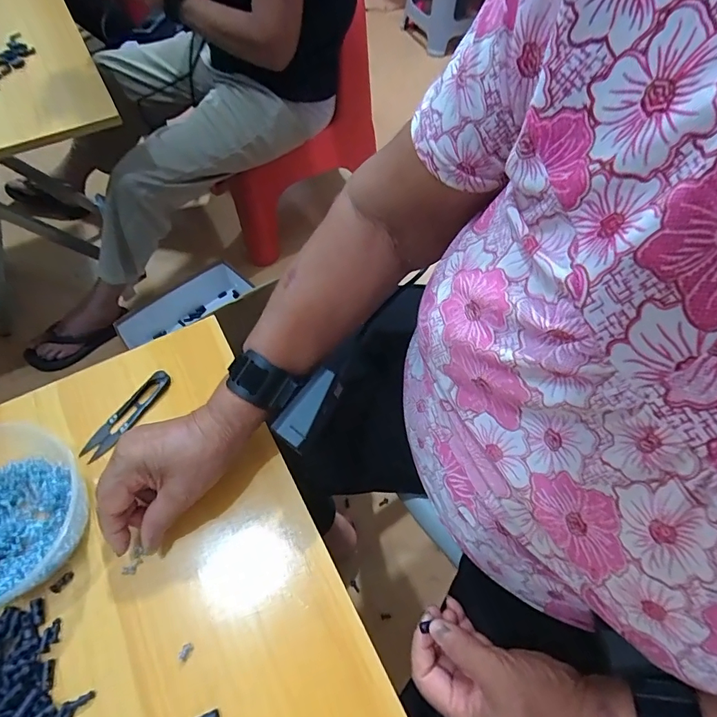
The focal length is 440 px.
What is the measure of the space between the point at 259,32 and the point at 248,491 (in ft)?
2.539

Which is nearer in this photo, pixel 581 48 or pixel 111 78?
pixel 581 48

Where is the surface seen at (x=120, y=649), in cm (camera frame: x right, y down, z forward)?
(-17.9, 22.0, 33.1)

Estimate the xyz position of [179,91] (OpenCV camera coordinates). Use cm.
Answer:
(-39.6, -59.2, 97.1)

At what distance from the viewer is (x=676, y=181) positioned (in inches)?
6.39

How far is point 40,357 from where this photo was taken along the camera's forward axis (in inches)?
37.74

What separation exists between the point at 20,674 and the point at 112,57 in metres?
1.106

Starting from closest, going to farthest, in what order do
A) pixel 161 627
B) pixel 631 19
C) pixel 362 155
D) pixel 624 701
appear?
pixel 631 19 < pixel 624 701 < pixel 161 627 < pixel 362 155

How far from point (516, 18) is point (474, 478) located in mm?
269

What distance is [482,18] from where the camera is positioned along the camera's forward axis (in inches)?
9.04

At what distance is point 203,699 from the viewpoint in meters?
0.316

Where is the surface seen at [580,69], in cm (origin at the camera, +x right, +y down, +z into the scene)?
(9.4, -12.2, 18.5)

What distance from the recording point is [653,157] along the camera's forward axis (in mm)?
168

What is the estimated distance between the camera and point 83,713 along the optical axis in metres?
0.310

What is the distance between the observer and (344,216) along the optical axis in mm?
336

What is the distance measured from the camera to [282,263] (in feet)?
3.849

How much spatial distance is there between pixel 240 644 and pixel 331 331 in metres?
0.253

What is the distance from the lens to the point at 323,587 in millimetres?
357

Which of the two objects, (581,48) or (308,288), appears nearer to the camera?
(581,48)

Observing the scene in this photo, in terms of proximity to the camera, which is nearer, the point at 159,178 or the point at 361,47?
the point at 159,178

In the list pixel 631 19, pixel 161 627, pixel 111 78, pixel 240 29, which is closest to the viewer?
pixel 631 19

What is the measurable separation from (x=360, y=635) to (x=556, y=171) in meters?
0.348

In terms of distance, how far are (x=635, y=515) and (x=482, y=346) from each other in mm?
108
